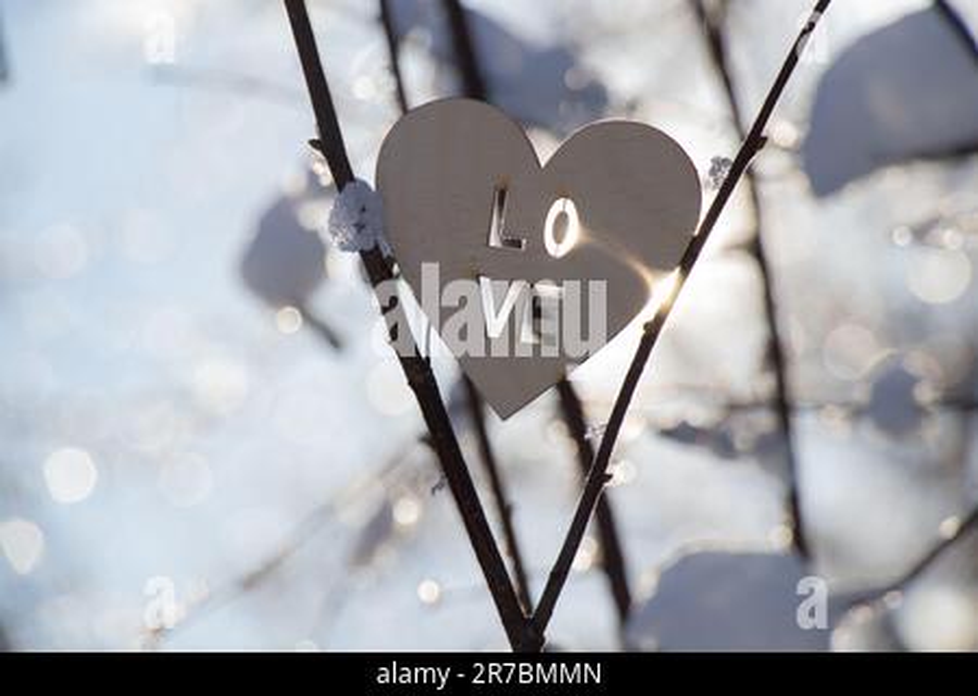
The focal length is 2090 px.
camera to the wooden heart distance pls
I need it in centimeters. Number only.
=> 49.4
Judging from the image, how far is the clump of snow @ <357, 218> from the wooden heart @ <529, 235>, in centimeters? Number only.
=> 4.9
how far away is the clump of snow @ <357, 218> from the camera in this shot
I need it in centimeters. Number only.
=> 46.4
From where this photo was taken, how far away is the point at <544, 207>, in centimeters? Number only.
=> 49.6
At what distance from the camera does the point at <424, 142> appear, in centimeters? Number only.
=> 48.2
The point at <572, 333> from the point at <544, 207>, distance, in centimeters? Number only.
=> 3.1
